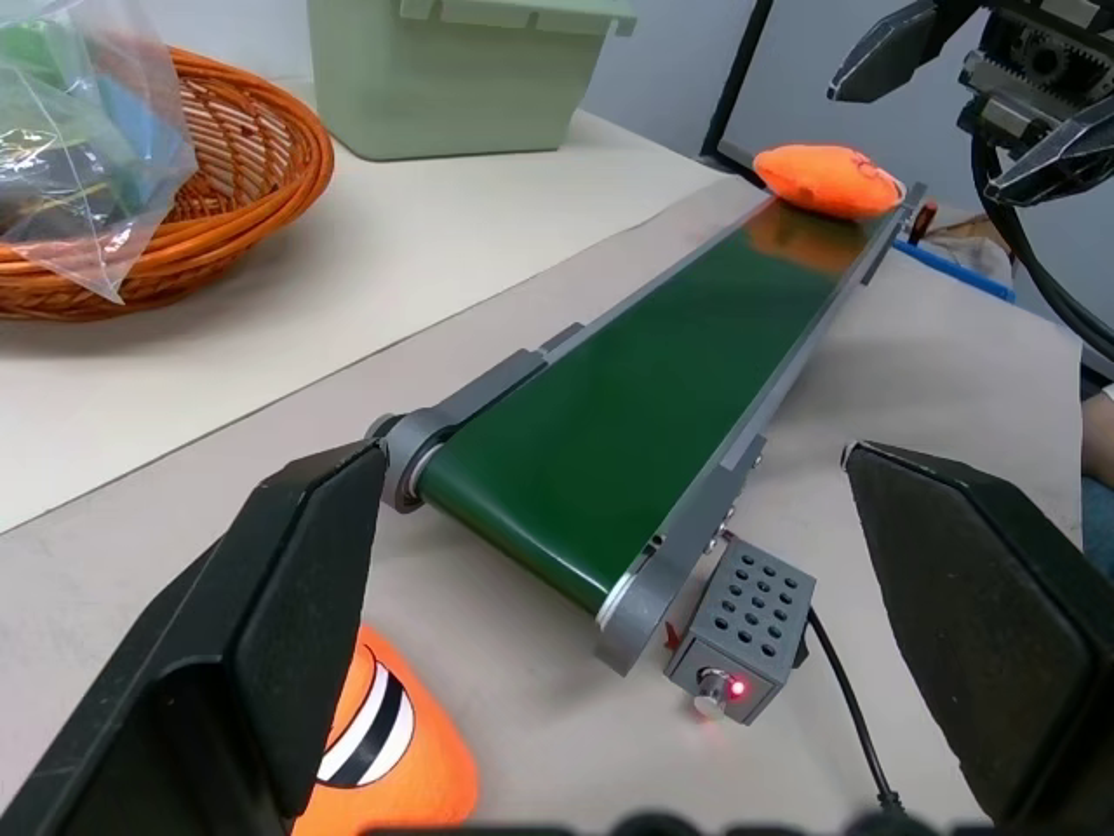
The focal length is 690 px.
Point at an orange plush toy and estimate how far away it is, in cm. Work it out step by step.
Position in the image: (832, 182)
Endpoints: (753, 165), (903, 195)
Apparent size = √((903 - 753)² + (195 - 165)²) = 153 px
Real size ≈ 12.1 cm
Distance = focal length × real size / apparent size = 690 × 12.1 / 153 = 54.6 cm
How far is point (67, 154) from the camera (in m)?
0.269
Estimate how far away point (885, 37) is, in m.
0.236
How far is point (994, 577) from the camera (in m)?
0.070
